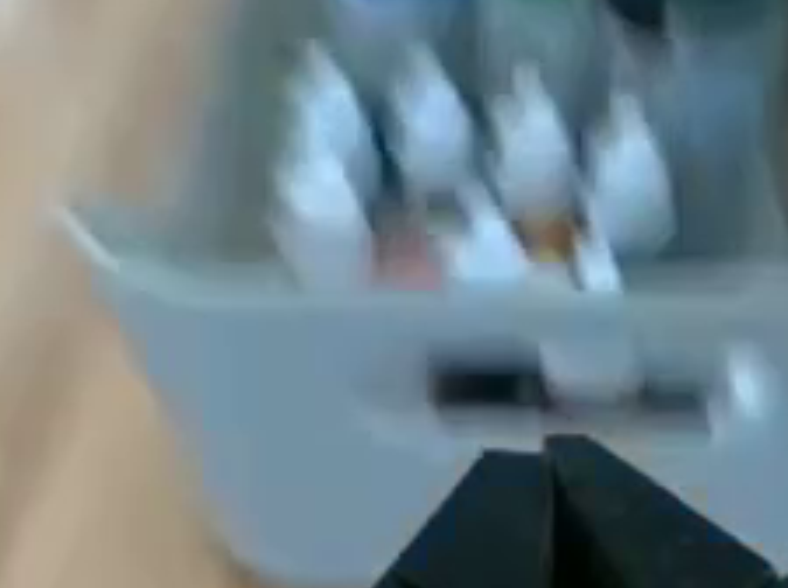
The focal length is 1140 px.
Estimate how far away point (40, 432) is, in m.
0.223
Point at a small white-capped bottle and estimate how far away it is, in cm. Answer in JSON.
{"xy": [432, 124], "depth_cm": 24.5}
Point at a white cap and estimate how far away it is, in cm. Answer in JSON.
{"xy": [625, 190], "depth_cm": 23.9}
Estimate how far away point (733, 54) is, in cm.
24.0
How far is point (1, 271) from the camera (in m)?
0.255
